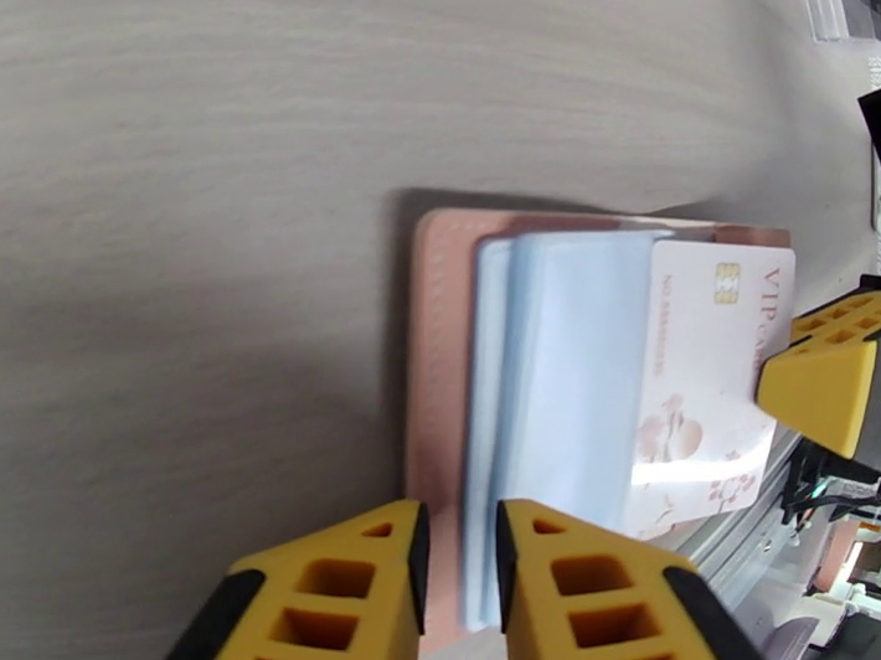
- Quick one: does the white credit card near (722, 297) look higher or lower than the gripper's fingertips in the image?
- The white credit card near (722, 297) is higher in the image.
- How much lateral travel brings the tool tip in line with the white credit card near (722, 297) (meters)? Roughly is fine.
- Approximately 0.07 m right.
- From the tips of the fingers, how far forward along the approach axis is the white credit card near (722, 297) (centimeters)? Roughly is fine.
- Looks like 5 cm.
